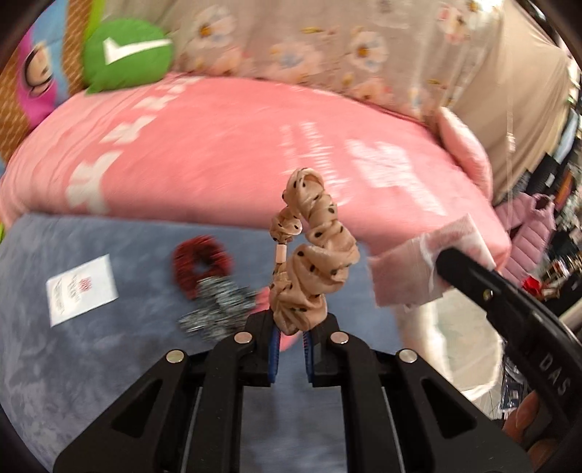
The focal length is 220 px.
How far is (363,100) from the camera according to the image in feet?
2.621

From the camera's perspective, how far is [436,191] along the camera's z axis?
47.2cm

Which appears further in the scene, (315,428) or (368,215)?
(368,215)

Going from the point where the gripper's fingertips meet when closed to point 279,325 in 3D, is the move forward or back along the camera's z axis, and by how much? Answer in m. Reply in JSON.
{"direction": "back", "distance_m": 0.046}

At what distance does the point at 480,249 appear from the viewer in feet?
0.302

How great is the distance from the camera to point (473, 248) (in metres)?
0.095

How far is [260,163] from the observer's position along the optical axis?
1.060 feet

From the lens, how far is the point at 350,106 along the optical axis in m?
0.689

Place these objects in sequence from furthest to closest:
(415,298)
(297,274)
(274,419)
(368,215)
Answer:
(368,215) > (274,419) > (415,298) > (297,274)

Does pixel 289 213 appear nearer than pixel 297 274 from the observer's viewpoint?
No

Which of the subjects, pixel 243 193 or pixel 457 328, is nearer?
pixel 243 193

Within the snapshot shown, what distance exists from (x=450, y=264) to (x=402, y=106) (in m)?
1.006

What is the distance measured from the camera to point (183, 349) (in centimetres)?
19.0

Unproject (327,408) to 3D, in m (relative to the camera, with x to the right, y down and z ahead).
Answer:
(0.039, 0.182, 0.183)

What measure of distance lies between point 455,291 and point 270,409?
0.411 m

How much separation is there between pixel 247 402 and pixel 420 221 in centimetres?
39.2

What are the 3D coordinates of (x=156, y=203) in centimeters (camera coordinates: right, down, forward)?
(-18.6, -4.5, 26.7)

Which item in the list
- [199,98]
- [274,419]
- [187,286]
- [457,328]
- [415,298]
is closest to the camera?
[415,298]

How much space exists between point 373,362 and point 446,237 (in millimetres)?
87

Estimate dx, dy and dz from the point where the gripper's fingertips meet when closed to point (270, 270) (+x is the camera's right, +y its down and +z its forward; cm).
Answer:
(-2.6, 0.9, 14.9)

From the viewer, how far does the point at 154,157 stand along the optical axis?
0.277 metres

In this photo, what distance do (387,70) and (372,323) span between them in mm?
913

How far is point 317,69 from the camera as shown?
67.5 cm

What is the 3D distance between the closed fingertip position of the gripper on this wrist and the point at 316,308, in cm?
5.2

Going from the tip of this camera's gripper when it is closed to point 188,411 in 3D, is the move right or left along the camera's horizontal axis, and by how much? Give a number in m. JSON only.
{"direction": "left", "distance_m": 0.034}

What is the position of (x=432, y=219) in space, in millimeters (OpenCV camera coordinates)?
(280, -33, 380)

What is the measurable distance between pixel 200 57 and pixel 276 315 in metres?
0.901
